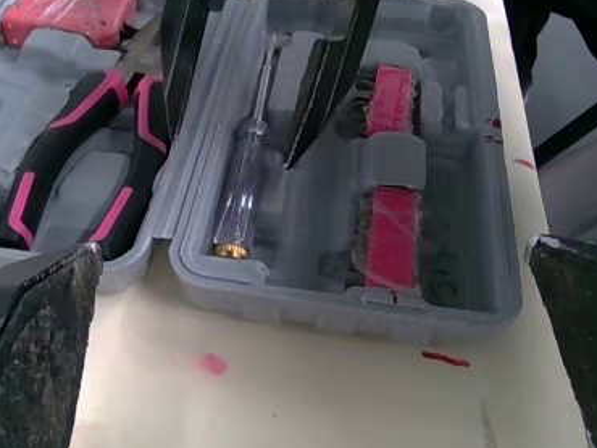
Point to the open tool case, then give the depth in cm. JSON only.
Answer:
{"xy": [339, 294], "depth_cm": 20.6}

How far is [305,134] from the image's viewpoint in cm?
24.2

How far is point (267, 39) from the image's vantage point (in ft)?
0.988

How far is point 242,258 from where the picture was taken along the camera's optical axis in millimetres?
215

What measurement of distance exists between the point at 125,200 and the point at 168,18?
0.229 feet

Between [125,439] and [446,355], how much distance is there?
104mm

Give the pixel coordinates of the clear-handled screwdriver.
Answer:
[242, 174]

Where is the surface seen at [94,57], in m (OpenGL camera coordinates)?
(-0.094, 0.077, -0.284)

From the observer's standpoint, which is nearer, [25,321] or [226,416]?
[25,321]

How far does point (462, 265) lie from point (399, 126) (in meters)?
0.064

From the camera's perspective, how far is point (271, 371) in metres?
0.204

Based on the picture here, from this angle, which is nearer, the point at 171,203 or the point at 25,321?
the point at 25,321

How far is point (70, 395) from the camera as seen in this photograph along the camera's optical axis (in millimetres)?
86

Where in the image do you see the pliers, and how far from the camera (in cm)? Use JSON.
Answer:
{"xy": [44, 161], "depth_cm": 23.4}

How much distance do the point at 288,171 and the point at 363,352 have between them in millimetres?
78

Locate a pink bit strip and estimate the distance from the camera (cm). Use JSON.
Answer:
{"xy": [392, 239], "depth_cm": 22.1}

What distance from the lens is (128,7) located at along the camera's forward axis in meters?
0.305

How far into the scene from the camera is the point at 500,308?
20.3cm

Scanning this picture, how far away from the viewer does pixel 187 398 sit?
19.8 cm

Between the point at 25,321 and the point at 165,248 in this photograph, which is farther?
the point at 165,248

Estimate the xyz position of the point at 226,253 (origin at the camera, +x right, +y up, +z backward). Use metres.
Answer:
(-0.025, -0.010, -0.216)
